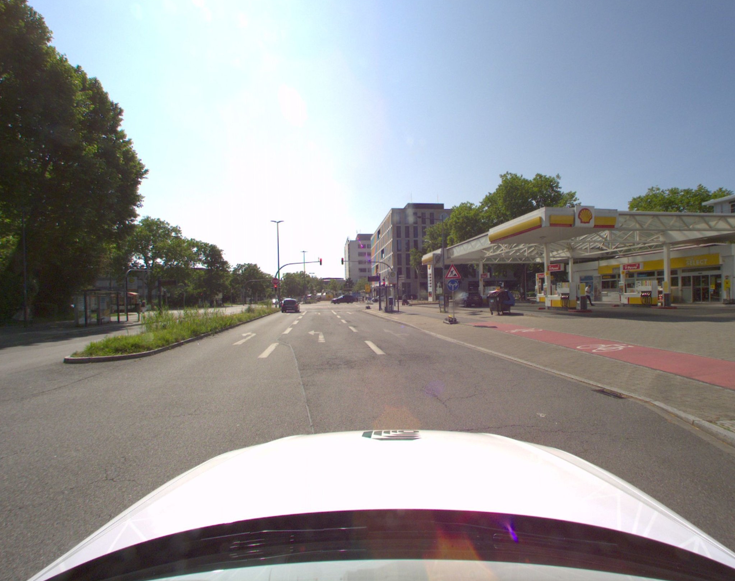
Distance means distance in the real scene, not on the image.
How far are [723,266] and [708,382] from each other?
27.5m

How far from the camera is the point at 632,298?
2545 centimetres

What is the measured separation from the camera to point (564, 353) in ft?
28.1

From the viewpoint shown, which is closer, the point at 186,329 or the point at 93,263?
the point at 186,329

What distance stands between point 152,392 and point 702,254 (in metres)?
35.0

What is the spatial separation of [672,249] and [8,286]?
173ft

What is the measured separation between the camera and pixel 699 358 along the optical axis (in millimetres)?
6854

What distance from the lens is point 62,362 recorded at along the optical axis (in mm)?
9081

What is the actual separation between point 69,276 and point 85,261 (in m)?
1.97

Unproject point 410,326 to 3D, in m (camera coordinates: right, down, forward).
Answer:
(2.29, 1.86, 18.17)

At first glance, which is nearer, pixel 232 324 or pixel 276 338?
pixel 276 338

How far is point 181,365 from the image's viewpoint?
809 cm

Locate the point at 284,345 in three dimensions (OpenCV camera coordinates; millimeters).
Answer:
(-2674, 1779, 11478)

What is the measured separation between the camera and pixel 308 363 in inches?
324

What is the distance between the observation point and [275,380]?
654cm

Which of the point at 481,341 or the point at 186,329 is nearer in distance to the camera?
the point at 481,341

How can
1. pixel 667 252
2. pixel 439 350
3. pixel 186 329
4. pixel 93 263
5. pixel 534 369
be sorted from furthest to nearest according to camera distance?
pixel 93 263 > pixel 667 252 > pixel 186 329 > pixel 439 350 > pixel 534 369

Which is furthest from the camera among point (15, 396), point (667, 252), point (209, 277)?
point (209, 277)

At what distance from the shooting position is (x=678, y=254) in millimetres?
26931

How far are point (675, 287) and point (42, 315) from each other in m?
51.1

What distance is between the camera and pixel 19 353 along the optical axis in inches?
490

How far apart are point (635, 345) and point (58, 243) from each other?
42365 mm

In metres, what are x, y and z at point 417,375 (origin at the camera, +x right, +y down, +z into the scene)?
(1.00, 1.66, 6.77)
